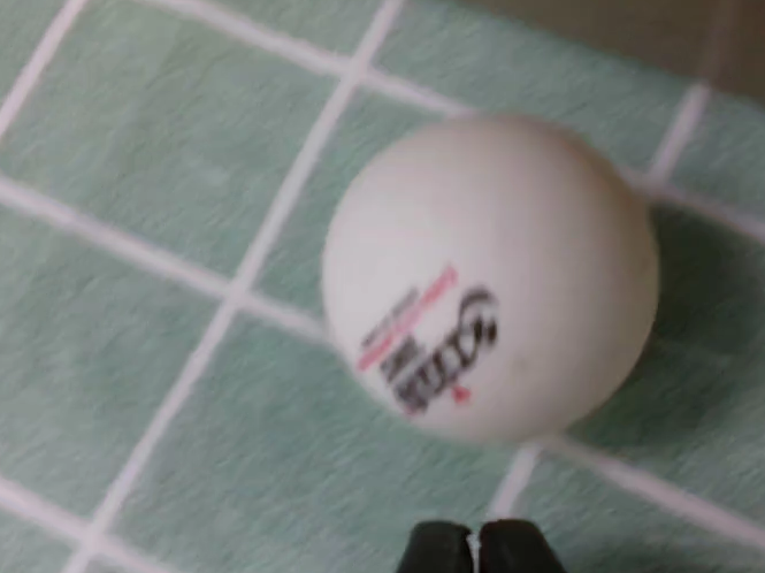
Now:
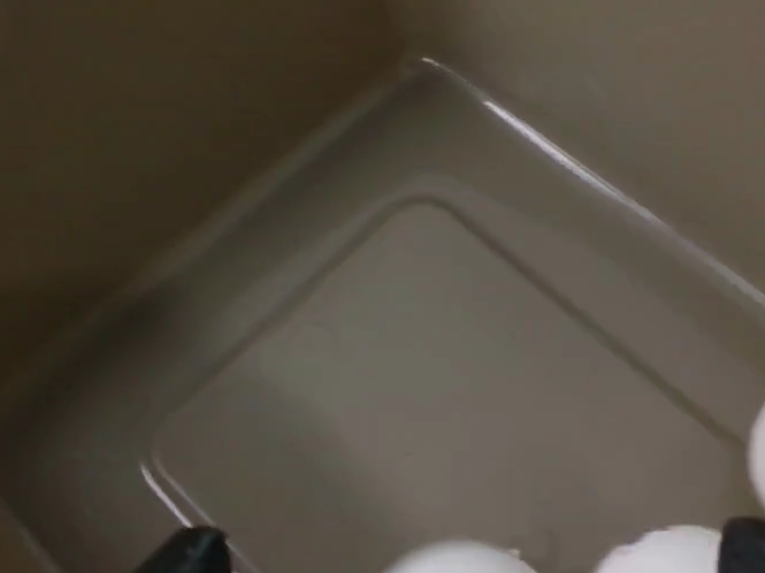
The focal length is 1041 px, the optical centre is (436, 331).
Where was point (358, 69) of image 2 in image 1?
out of view
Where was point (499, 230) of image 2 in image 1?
out of view
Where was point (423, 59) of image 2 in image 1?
out of view
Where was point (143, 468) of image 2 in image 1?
out of view
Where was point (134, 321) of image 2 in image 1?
out of view
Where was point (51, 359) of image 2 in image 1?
out of view
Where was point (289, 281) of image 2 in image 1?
out of view
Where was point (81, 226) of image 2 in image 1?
out of view
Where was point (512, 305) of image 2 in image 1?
out of view
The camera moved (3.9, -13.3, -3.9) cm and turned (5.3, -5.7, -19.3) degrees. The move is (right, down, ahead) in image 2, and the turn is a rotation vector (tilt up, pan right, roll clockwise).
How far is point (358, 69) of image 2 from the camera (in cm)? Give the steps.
In image 1: out of view, so can't triangulate
Depth ~ 28.1 cm
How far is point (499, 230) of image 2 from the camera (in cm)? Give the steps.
In image 1: out of view, so can't triangulate
Depth ~ 26.3 cm
